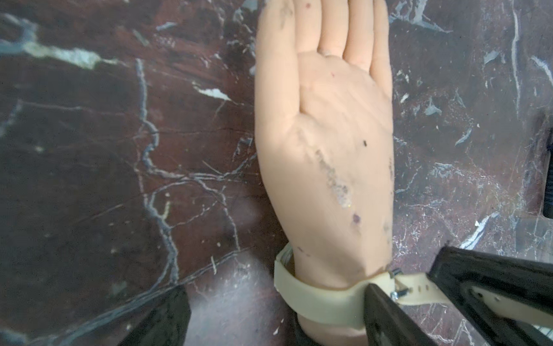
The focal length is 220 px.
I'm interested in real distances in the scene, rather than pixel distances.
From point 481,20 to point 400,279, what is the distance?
0.25 m

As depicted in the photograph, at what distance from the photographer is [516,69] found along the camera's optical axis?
25.5 centimetres

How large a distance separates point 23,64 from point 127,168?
45 mm

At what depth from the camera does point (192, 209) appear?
0.10 meters

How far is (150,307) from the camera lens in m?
0.10

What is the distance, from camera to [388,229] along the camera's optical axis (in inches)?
4.14

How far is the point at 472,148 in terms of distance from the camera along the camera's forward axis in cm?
22.3

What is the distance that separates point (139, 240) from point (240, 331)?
0.238 ft

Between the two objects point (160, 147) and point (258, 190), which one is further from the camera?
point (258, 190)

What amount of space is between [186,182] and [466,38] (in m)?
0.27

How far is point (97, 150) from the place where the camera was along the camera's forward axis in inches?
3.33

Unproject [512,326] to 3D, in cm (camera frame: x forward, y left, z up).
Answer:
(9.8, -10.5, -6.4)

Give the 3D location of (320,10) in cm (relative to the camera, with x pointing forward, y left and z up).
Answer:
(10.0, -2.0, 7.0)

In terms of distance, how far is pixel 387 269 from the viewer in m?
0.11

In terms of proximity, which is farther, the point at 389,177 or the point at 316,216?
the point at 389,177

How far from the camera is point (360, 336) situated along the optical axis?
100 mm

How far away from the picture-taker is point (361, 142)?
99 millimetres

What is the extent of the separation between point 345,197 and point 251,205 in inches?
2.02

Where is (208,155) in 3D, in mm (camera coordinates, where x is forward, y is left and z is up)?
(104, 33, 8)

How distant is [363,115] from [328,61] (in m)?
0.03

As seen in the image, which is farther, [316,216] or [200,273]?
[200,273]
